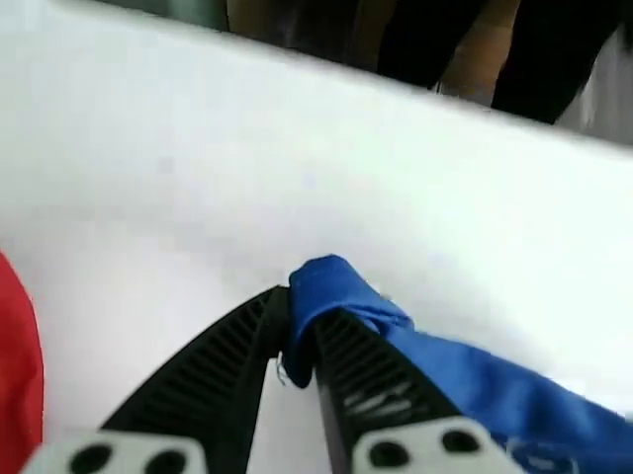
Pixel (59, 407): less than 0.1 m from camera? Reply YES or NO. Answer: NO
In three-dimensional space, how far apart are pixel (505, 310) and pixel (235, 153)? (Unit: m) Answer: 0.282 m
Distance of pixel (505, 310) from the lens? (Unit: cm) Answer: 38.6 cm
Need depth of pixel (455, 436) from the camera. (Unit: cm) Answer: 7.8 cm
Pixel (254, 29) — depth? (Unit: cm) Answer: 134.0 cm
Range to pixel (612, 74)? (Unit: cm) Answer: 151.2 cm
